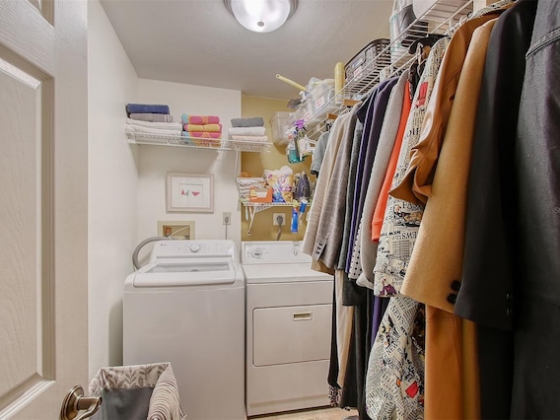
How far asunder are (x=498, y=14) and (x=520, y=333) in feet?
2.17

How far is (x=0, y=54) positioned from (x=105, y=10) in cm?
139

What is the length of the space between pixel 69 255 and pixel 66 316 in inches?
5.0

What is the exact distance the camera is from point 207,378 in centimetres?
141

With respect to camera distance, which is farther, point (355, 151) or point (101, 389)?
point (101, 389)

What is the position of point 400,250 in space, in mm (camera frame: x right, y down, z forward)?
(264, 90, 538)

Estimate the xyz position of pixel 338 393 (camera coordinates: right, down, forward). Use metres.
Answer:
(0.25, 0.78, 1.03)

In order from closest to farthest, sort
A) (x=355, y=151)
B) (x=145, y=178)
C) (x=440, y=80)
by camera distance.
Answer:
(x=440, y=80) → (x=355, y=151) → (x=145, y=178)

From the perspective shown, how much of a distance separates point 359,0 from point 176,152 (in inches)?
65.3

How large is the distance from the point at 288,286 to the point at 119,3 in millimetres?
1895

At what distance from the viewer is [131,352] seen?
133 cm

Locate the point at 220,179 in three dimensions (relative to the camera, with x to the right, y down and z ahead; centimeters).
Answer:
(-55, -27, 219)

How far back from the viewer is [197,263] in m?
1.84

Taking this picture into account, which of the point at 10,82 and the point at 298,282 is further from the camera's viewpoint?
the point at 298,282

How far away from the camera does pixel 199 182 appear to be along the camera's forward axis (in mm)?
2131

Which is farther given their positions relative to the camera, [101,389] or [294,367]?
[294,367]

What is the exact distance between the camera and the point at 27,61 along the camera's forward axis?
43cm

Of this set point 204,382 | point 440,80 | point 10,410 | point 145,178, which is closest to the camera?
point 10,410

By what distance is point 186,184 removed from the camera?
210 centimetres

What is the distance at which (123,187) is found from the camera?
64.9 inches

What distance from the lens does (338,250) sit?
0.90 metres

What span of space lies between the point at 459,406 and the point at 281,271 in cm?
134

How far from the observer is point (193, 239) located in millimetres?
2114
